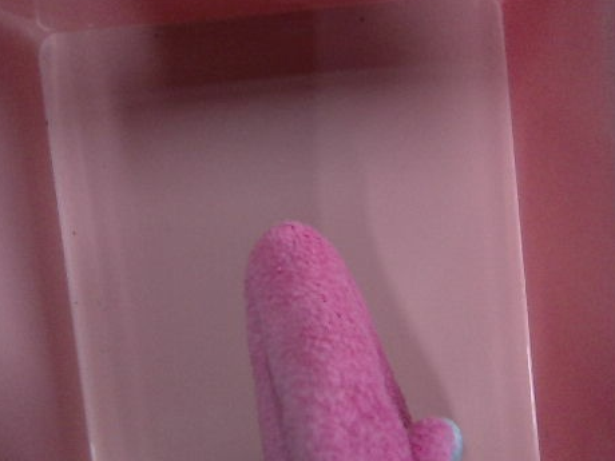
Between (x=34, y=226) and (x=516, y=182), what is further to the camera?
(x=516, y=182)

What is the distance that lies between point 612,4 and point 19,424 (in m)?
0.272

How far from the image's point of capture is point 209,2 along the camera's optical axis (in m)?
0.271

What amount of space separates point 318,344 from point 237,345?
5.95 inches

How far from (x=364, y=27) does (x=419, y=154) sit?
0.066 meters

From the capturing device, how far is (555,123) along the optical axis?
0.832ft

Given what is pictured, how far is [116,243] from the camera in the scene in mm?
303

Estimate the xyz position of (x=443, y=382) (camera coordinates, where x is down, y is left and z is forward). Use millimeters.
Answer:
(76, -67, 310)

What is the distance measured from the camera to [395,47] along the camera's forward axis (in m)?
0.293

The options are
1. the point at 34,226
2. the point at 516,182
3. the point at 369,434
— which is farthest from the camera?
the point at 516,182

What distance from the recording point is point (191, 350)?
30.8 cm

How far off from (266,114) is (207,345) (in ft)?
0.384

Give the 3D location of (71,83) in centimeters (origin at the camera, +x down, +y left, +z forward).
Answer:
(-7.1, 11.3, 29.5)

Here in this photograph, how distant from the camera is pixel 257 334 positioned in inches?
7.20

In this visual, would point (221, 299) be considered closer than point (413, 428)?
No

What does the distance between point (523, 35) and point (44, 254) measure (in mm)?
239

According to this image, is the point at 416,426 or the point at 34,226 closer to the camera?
the point at 416,426

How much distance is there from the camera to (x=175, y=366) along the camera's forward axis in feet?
1.014

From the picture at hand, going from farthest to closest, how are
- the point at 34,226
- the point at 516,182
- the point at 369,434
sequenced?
1. the point at 516,182
2. the point at 34,226
3. the point at 369,434

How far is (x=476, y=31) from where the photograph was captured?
0.292m

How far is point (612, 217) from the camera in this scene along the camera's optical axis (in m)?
0.219

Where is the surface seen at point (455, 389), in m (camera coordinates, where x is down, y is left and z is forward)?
(0.079, -0.073, 0.310)

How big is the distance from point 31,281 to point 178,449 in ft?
0.365
